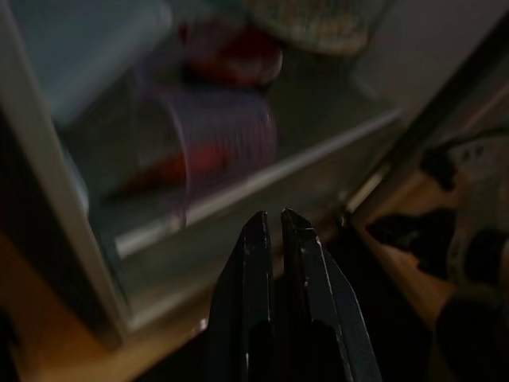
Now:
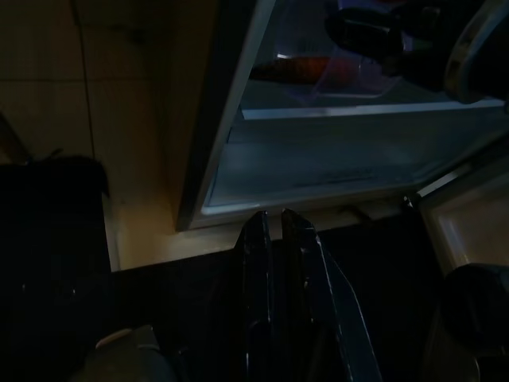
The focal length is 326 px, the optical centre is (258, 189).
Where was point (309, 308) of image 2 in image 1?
on the gripper
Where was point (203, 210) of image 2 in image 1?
[130, 322]
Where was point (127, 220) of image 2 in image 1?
[49, 364]
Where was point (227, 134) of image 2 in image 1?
[106, 271]
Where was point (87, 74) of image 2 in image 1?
out of view
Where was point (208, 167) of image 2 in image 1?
[105, 303]
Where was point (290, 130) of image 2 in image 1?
[182, 231]
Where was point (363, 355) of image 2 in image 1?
on the gripper
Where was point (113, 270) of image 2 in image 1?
out of view
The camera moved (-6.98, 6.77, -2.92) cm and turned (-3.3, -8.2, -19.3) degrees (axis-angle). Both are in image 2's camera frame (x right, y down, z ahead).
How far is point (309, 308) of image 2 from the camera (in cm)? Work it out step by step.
In image 1: it moves with the camera, so can't triangulate
Estimated depth ≈ 6.6 cm
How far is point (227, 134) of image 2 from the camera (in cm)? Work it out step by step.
In image 1: (106, 271)
Lens distortion: small
Corrected for the turn = (106, 271) rotated by (3.3, 8.2, 19.3) degrees = (146, 204)
Disparity in x = 146 - 227 = -81 px
Pixels from centre = 146 - 258 = -112 px
Depth = (focal length · move right - pixels from centre · move ahead) / disparity = (326 · (-6.98) - (-112) · (-2.92)) / (-81) = (-2275.48 - 327.04) / (-81) = -2602.52 / (-81) = 32.1 cm
